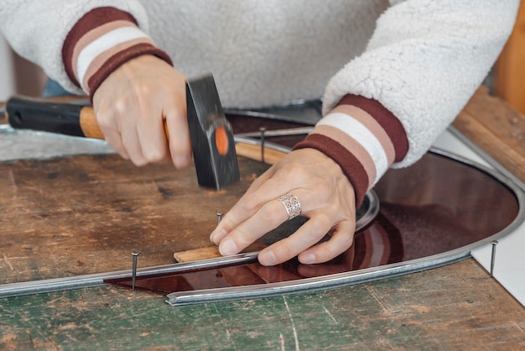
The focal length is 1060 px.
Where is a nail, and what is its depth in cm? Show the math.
Position in the image: (493, 257)
Opposite edges: (491, 277), (494, 240)
Apparent size = sqrt((494 - 491)**2 + (277 - 240)**2) = 37 px
Physical size ~ 3.4 cm
Depth = focal length * physical size / apparent size = 1060 * 3.4 / 37 = 97.4 cm
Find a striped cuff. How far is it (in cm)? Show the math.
Position in the image: (360, 140)
Opposite edges: (323, 117), (393, 162)
Apparent size = sqrt((393 - 323)**2 + (162 - 117)**2) = 83 px
Physical size ~ 8.4 cm
Depth = focal length * physical size / apparent size = 1060 * 8.4 / 83 = 107.3 cm
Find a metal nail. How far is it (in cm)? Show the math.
Position in the image: (134, 269)
Opposite edges: (132, 289), (135, 252)
Apparent size = sqrt((135 - 132)**2 + (289 - 252)**2) = 37 px
Physical size ~ 3.3 cm
Depth = focal length * physical size / apparent size = 1060 * 3.3 / 37 = 94.5 cm
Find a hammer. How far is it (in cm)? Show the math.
Position in the image: (199, 125)
Opposite edges: (6, 108), (234, 142)
Apparent size = sqrt((234 - 6)**2 + (142 - 108)**2) = 231 px
Physical size ~ 21.5 cm
Depth = focal length * physical size / apparent size = 1060 * 21.5 / 231 = 98.7 cm
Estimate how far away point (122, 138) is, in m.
1.065
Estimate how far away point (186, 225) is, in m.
1.036
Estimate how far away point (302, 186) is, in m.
1.001
